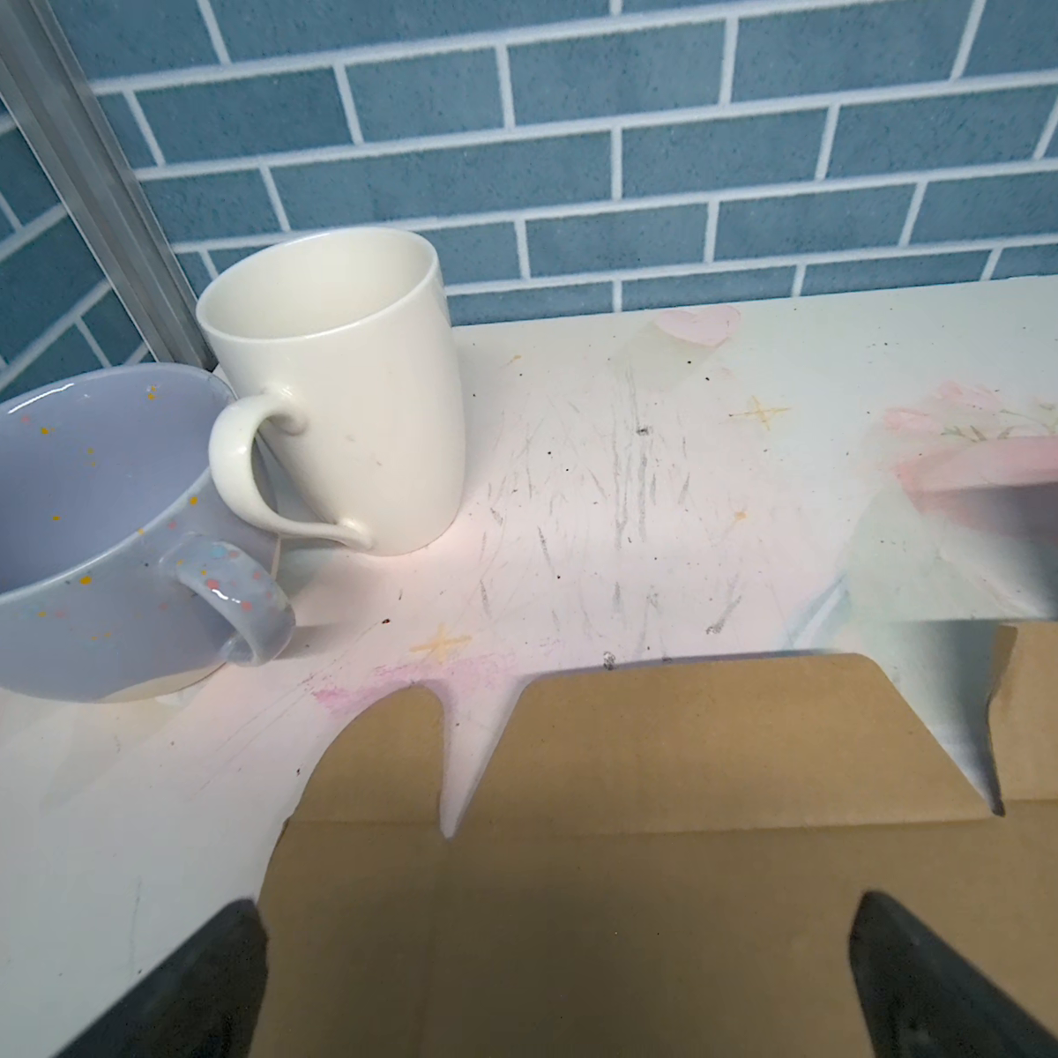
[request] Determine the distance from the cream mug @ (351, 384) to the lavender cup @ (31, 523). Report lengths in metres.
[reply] 0.15
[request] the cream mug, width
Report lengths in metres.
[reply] 0.08
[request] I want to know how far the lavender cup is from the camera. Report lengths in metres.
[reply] 0.23
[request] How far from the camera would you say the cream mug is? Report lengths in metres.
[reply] 0.19
